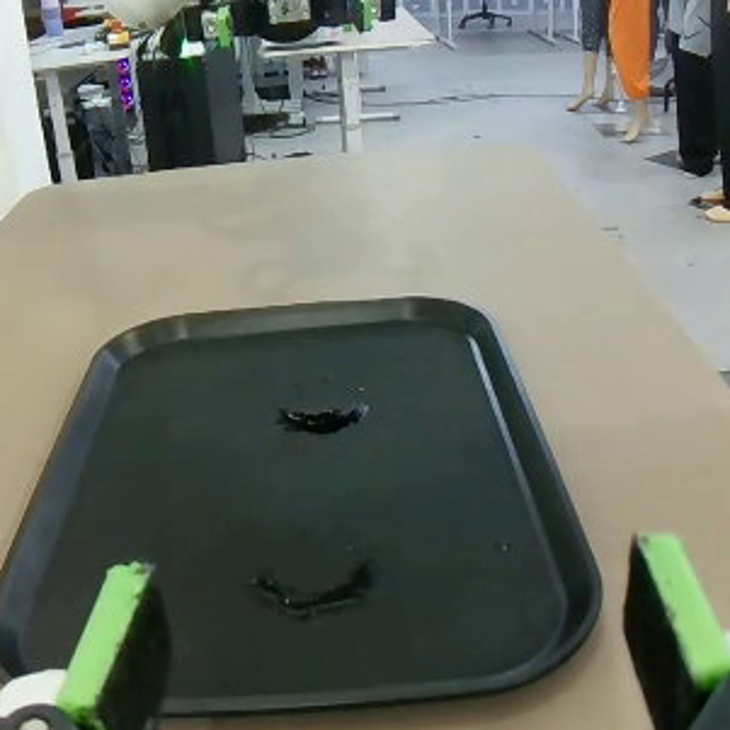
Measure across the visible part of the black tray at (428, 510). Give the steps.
Physical size ≈ 26.7 cm
Opposite edges: (18, 531), (562, 486)
Size in the image = sqrt((562 - 18)^2 + (531 - 486)^2) = 546 px
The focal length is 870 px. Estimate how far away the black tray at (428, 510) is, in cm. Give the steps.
Distance = focal length * physical size / size in the image = 870 * 26.7 / 546 = 42.5 cm
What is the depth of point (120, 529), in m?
0.41
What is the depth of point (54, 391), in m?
0.55
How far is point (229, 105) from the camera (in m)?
2.88
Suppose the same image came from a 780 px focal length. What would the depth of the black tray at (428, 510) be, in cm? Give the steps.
Distance = focal length * physical size / size in the image = 780 * 26.7 / 546 = 38.1 cm
